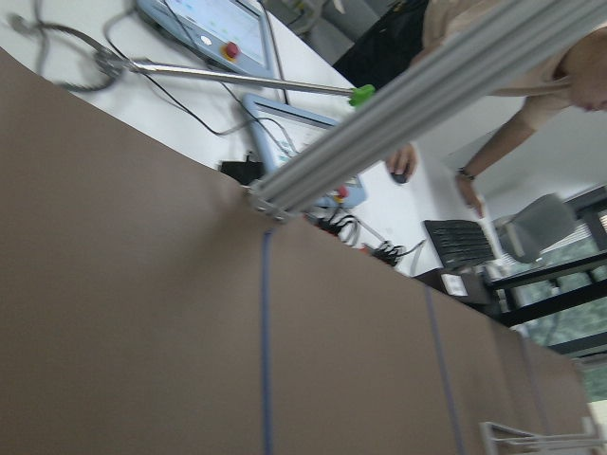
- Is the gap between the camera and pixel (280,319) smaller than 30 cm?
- no
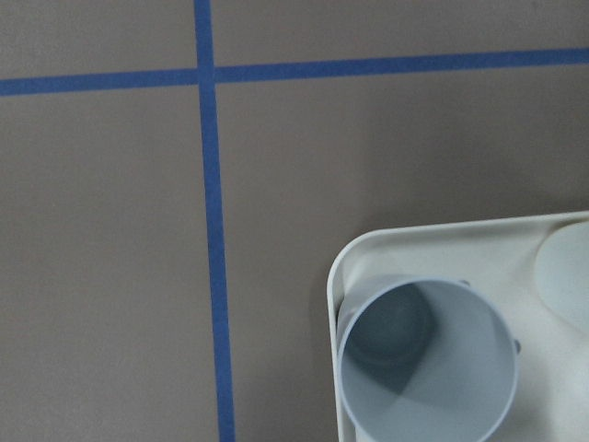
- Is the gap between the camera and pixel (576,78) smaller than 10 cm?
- no
